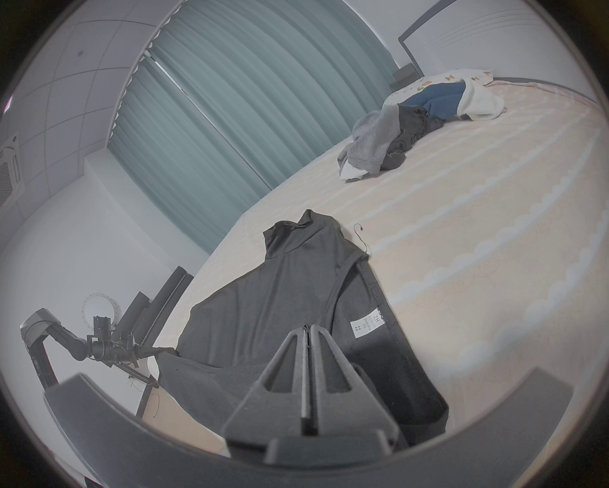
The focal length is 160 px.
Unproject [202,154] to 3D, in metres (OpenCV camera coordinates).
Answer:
(-1.170, -1.031, 1.559)

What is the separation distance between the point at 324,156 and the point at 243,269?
908 mm

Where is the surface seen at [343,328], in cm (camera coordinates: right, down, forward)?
(3.9, 8.5, 15.2)

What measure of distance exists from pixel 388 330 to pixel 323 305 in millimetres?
82

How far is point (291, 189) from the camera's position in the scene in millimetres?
879

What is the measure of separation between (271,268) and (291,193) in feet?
1.727

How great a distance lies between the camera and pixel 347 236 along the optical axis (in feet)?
0.849

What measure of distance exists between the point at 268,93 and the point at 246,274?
5.368 feet

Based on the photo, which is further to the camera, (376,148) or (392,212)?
(376,148)

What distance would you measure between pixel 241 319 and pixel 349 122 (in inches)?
65.19

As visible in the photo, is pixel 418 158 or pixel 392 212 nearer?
pixel 392 212

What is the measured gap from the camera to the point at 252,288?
33.0 centimetres

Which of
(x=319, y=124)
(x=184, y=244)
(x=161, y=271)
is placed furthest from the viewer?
(x=184, y=244)

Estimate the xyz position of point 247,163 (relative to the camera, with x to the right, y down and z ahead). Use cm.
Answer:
(-60.6, -86.4, 159.6)

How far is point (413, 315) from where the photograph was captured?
4.70 inches

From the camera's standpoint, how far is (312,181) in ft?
2.281

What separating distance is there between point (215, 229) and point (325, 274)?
245.2 centimetres

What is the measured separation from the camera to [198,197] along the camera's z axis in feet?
6.336

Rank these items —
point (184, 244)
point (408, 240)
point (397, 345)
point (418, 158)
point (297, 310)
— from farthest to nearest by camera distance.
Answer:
point (184, 244) → point (418, 158) → point (297, 310) → point (408, 240) → point (397, 345)

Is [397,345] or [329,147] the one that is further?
[329,147]

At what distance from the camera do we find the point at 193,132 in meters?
1.379

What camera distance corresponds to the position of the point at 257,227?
0.732m

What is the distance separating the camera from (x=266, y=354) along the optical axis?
18.5cm
